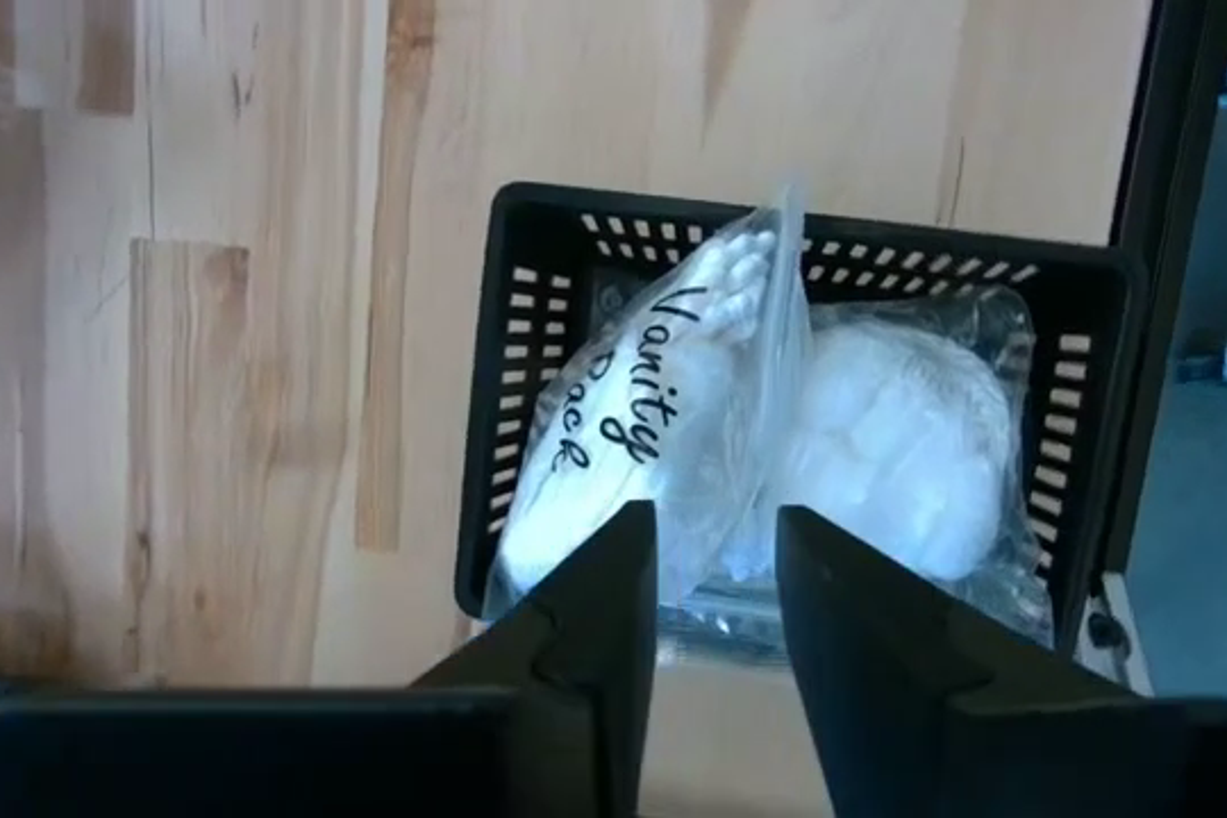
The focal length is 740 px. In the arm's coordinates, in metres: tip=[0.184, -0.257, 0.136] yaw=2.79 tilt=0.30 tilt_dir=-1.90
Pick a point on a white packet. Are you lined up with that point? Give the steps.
White packet: at (664, 407)
Where the gripper would land: (697, 498)
Offset right in the picture ~ -0.006 m
Offset up in the picture ~ 0.019 m
Picture right, in the arm's axes = (cos(yaw), sin(yaw)) = (cos(2.79), sin(2.79)) = (-0.939, 0.344)
Picture up, in the arm's axes = (-sin(yaw), cos(yaw)) = (-0.344, -0.939)
Move = offset right * picture right + offset up * picture up = -0.006 * (-0.939, 0.344) + 0.019 * (-0.344, -0.939) = (-0.001, -0.020) m
New position = tip + move = (0.184, -0.257) + (-0.001, -0.020) = (0.183, -0.277) m
Distance to move = sqrt((-0.001)**2 + (-0.020)**2) = 0.02002 m
Lined up (within 0.02 m)? 0.02002 >= 0.02, so no
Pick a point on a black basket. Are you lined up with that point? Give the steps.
Black basket: at (578, 239)
Where the gripper would land: (697, 498)
Offset right in the picture ~ -0.029 m
Offset up in the picture ~ 0.063 m
Picture right, in the arm's axes = (cos(yaw), sin(yaw)) = (cos(2.79), sin(2.79)) = (-0.939, 0.344)
Picture up, in the arm's axes = (-sin(yaw), cos(yaw)) = (-0.344, -0.939)
Move = offset right * picture right + offset up * picture up = -0.029 * (-0.939, 0.344) + 0.063 * (-0.344, -0.939) = (0.006, -0.069) m
New position = tip + move = (0.184, -0.257) + (0.006, -0.069) = (0.190, -0.326) m
Distance to move = sqrt(0.006**2 + (-0.069)**2) = 0.069 m
Lined up (within 0.02 m)? 0.069 >= 0.02, so no
